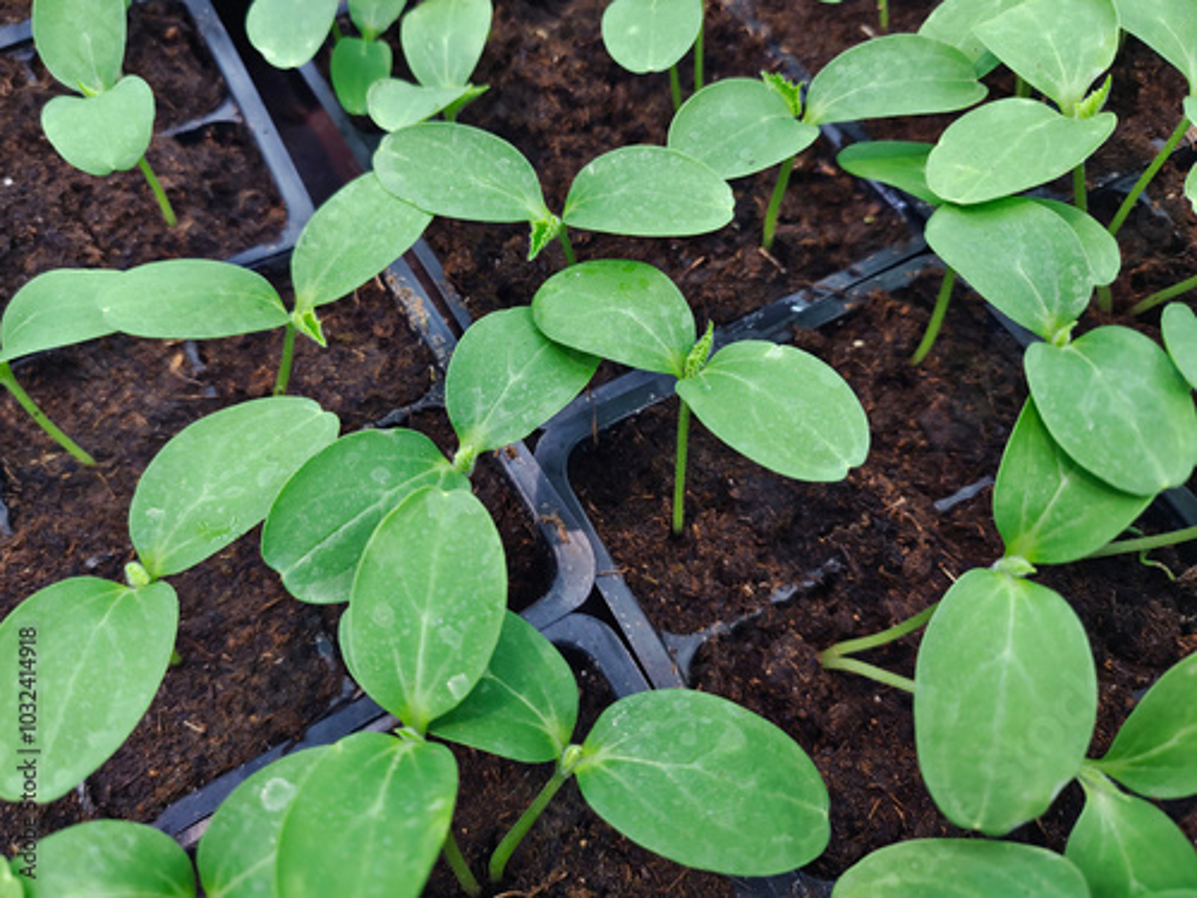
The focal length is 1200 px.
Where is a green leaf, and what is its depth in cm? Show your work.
Location: (1001, 700)
Edges: (992, 834), (1009, 575)
Apparent size = √((1009 - 992)² + (834 - 575)²) = 260 px
Actual size ≈ 4.7 cm
Depth = focal length · actual size / apparent size = 1200 · 4.7 / 260 = 21.7 cm
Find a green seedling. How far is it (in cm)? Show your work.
Location: (518, 190)
Edges: (374, 166), (728, 209)
Apparent size = √((728 - 374)² + (209 - 166)²) = 357 px
Actual size ≈ 8.3 cm
Depth = focal length · actual size / apparent size = 1200 · 8.3 / 357 = 27.9 cm
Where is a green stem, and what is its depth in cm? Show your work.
Location: (681, 470)
Edges: (676, 535), (683, 401)
Apparent size = √((683 - 676)² + (535 - 401)²) = 134 px
Actual size ≈ 3.2 cm
Depth = focal length · actual size / apparent size = 1200 · 3.2 / 134 = 28.7 cm
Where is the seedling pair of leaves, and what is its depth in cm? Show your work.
Location: (709, 381)
Edges: (549, 278), (863, 460)
Apparent size = √((863 - 549)² + (460 - 278)²) = 363 px
Actual size ≈ 7.7 cm
Depth = focal length · actual size / apparent size = 1200 · 7.7 / 363 = 25.5 cm
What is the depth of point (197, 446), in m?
0.25
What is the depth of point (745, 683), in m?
0.28
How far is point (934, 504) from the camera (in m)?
0.31
